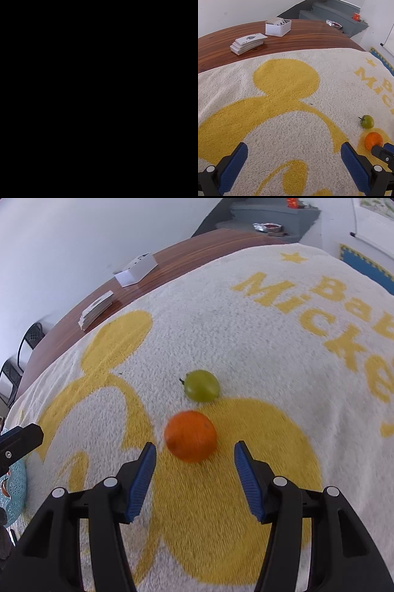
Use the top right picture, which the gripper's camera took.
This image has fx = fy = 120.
1. Can you see whether pixel [338, 103] or pixel [369, 178] is farther from the camera?
pixel [338, 103]
2. Range to pixel [325, 44] (inches)?
17 in
3. Is pixel [251, 30] farther from the camera than pixel [228, 44], or is it the other way around?
pixel [251, 30]
4. camera to pixel [235, 167] distance pls
Report lengths in inches.
3 in
5. How far is pixel [251, 30] to pixel [290, 154] (inches)?
20 in
6. What's the depth to pixel [290, 154] (inches)?
7 in
7. Can you estimate how far pixel [228, 44] is from pixel [369, 178] (inches)?
20 in
